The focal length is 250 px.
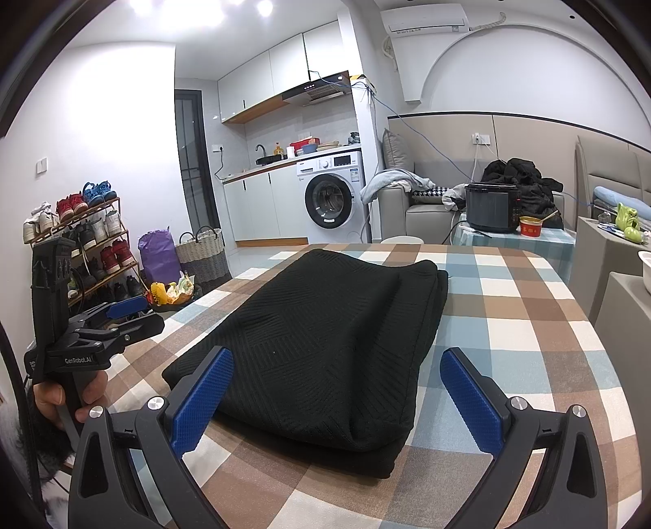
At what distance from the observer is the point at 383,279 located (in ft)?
1.321

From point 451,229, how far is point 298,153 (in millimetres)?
1806

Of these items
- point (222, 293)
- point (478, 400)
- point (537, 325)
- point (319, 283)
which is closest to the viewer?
point (478, 400)

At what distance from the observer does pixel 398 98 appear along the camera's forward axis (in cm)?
213.0

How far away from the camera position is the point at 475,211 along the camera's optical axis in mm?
1070

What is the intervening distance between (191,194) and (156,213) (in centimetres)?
127.4

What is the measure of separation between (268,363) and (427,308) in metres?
0.213

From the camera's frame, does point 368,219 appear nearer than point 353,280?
No

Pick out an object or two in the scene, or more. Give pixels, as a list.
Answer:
- shoe rack (81, 244)

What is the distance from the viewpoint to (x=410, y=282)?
39.8 cm

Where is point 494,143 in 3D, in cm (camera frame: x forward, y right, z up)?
(188.1, 163.5, 141.6)

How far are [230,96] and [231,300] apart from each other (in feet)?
11.691

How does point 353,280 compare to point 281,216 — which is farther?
point 281,216

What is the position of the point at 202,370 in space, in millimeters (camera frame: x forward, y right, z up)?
(86, -54, -36)

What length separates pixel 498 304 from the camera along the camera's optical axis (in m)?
0.326

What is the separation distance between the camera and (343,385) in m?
0.209

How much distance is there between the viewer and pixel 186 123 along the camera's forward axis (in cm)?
237.1

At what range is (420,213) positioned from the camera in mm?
1756
